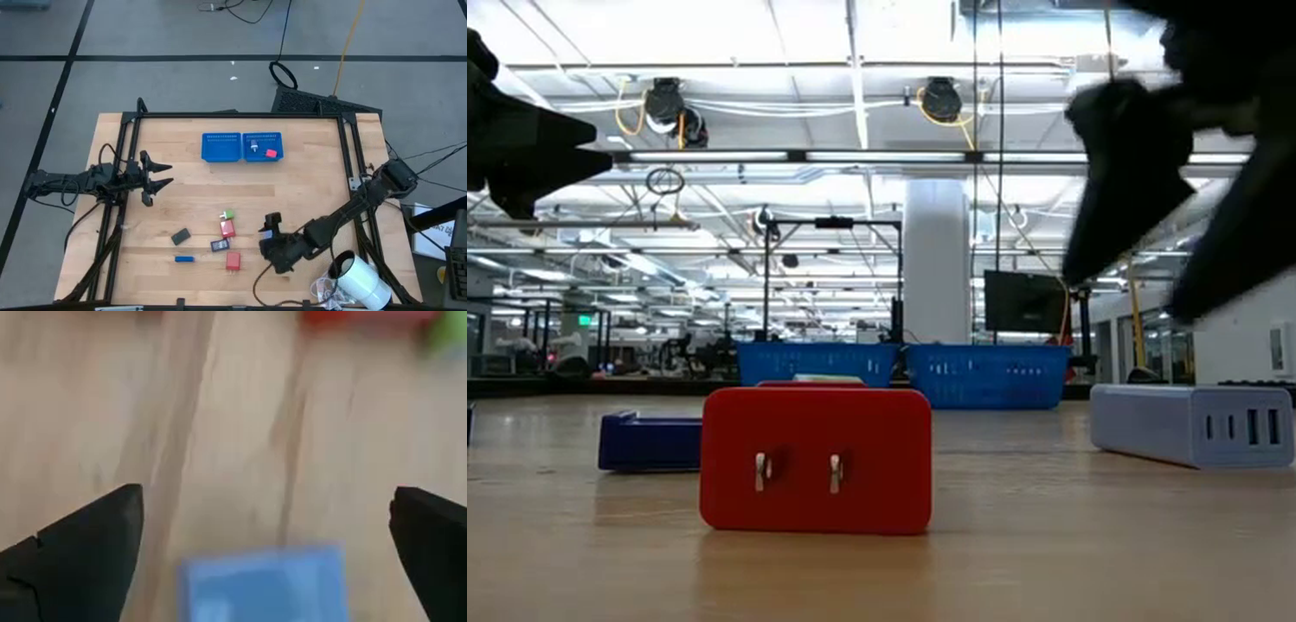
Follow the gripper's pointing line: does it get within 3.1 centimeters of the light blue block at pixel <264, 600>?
No
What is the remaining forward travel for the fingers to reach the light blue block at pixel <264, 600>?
1.1 centimeters
